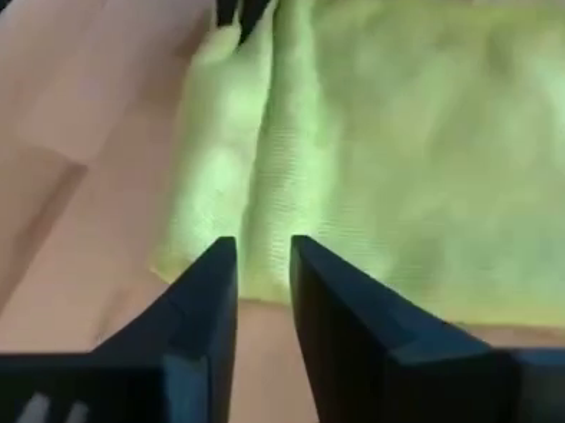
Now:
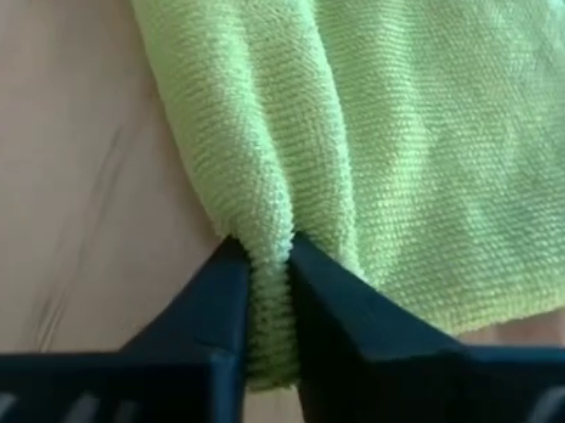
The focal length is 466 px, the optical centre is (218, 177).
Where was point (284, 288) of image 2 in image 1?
moved
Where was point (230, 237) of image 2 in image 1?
moved
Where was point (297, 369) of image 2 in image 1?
on the gripper
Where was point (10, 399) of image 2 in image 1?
on the gripper
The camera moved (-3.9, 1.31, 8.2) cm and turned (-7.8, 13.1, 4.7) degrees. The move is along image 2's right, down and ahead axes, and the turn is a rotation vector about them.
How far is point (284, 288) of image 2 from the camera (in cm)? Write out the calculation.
Match in image 1: it moved, so can't triangulate
Depth by eye: about 9.2 cm
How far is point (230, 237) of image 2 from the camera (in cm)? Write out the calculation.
Match in image 1: it moved, so can't triangulate
Depth by eye: about 10.0 cm
